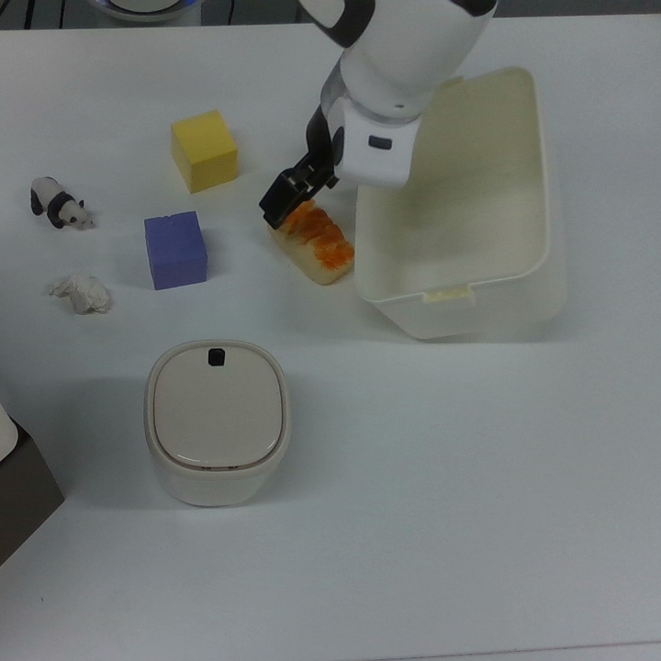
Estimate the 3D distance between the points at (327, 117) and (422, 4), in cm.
16.8
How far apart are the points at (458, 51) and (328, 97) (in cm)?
13.1
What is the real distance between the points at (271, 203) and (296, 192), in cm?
4.5
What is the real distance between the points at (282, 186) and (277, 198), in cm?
1.6
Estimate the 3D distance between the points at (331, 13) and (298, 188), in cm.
17.9
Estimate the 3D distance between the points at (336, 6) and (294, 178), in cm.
18.0
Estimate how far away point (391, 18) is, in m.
0.630
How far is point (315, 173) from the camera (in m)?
0.805
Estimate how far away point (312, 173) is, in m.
0.806
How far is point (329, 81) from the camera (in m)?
0.733
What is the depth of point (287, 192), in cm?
80.3
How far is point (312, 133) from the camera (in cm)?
78.4
